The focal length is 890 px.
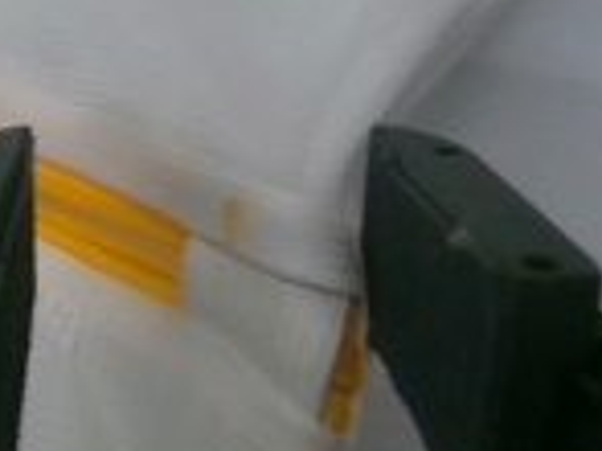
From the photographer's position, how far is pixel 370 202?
107 millimetres

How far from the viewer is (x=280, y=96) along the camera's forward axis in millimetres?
145

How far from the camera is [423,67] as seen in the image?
14.8 cm

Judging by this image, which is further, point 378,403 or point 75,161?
point 75,161

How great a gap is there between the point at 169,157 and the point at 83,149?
21 mm

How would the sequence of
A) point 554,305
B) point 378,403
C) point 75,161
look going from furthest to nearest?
point 75,161 → point 378,403 → point 554,305

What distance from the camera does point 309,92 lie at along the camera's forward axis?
0.473ft

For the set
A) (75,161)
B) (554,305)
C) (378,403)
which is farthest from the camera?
(75,161)

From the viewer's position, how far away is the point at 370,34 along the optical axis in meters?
0.15

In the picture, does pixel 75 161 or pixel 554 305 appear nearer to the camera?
pixel 554 305

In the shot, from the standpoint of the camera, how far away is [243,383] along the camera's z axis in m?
0.13

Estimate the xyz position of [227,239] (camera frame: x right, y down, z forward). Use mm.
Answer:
(-12, 2, 135)

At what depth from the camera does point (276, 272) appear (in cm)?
12.7

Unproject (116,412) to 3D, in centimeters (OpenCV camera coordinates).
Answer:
(-2.9, 2.9, 13.9)

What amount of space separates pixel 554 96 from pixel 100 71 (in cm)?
7.9

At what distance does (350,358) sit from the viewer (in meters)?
0.12

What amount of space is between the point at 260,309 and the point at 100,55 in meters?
0.06

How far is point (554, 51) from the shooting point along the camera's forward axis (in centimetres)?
16.2

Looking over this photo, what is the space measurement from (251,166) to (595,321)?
68 millimetres

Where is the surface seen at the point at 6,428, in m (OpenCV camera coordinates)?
(-0.027, 0.018, 0.079)

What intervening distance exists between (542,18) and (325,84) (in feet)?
0.14

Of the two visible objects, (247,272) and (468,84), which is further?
(468,84)

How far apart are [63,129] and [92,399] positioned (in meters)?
0.05
